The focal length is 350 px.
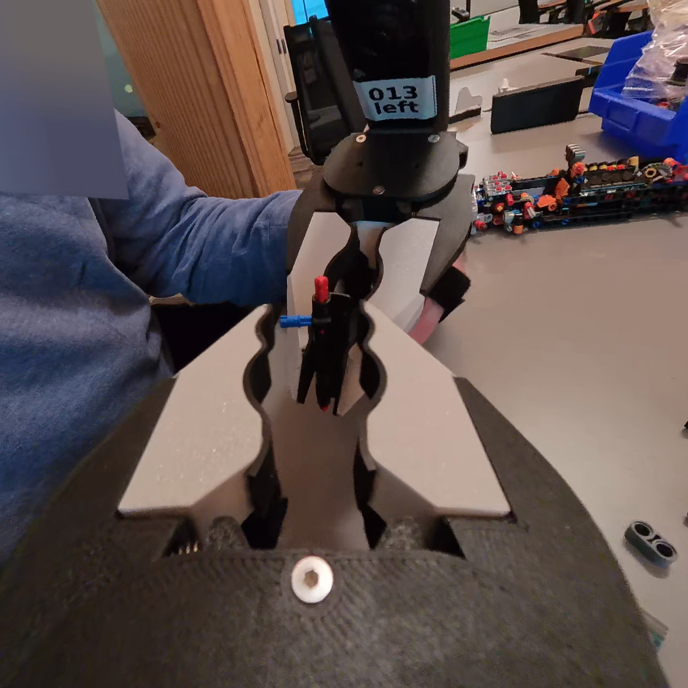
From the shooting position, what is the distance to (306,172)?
358.7 centimetres

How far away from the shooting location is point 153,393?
8.3 cm

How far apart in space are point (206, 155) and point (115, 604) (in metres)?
0.695

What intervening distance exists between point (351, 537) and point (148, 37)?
0.699 m

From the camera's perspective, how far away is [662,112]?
38.8 centimetres

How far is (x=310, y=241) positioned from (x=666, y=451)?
7.89 inches

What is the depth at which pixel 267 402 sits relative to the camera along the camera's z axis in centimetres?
24.8

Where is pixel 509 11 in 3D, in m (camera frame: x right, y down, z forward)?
(2.224, -4.560, 4.912)

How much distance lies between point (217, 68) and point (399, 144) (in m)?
0.493

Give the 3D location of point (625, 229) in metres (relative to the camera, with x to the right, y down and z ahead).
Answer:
(0.246, -0.102, 0.329)

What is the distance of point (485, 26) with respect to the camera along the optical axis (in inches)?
54.45

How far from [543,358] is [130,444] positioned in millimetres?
240

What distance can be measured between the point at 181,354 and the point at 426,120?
14.81 inches

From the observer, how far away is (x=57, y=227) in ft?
0.766

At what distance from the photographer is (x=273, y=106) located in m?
0.648

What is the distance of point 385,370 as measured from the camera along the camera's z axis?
0.097 m

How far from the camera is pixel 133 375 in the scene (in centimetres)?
29.5

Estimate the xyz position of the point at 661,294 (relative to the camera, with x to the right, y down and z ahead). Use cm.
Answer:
(21.8, -3.5, 26.2)
